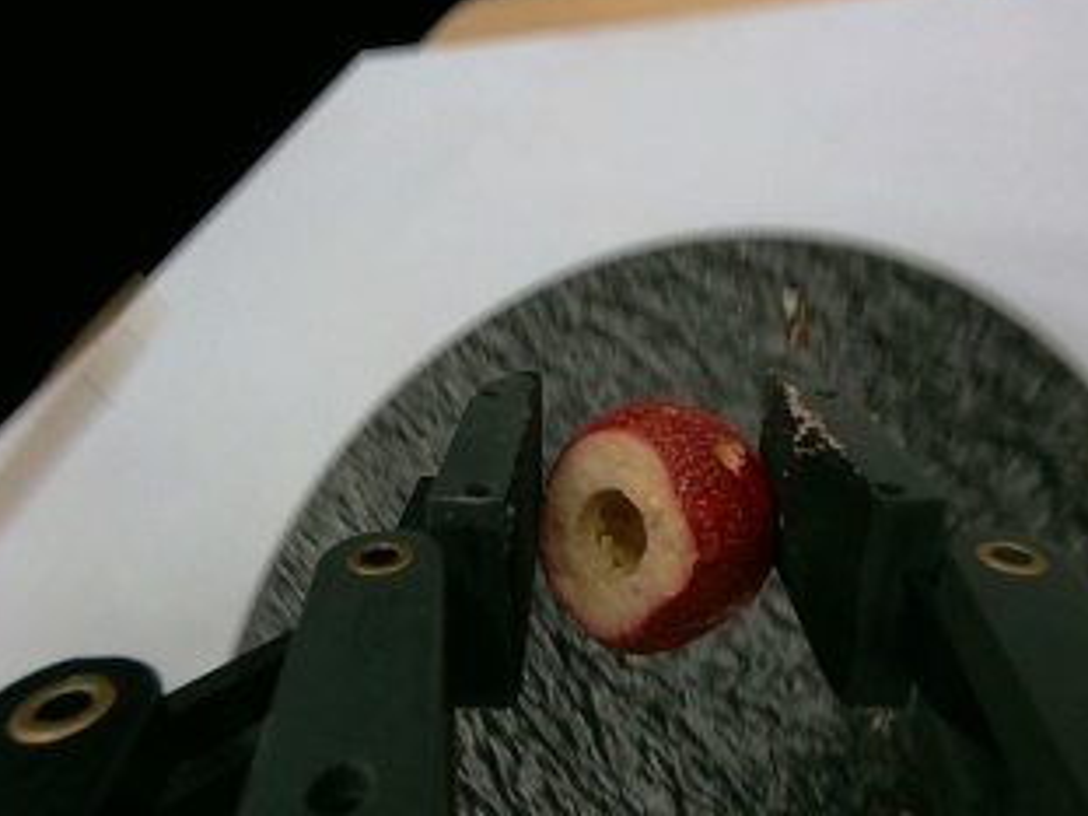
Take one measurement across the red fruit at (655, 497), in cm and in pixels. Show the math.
Real span ≈ 2.9 cm
Opposite edges: (655, 404), (655, 649)
Span in pixels = 649 − 404 = 245 px
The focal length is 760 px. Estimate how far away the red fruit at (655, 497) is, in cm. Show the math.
Distance = focal length × real span ÷ span in pixels = 760 × 2.9 ÷ 245 = 9.0 cm
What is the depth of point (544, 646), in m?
0.176
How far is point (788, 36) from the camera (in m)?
0.297
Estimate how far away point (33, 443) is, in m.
0.386
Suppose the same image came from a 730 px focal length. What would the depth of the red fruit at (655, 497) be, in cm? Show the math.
Distance = focal length × real span ÷ span in pixels = 730 × 2.9 ÷ 245 = 8.6 cm
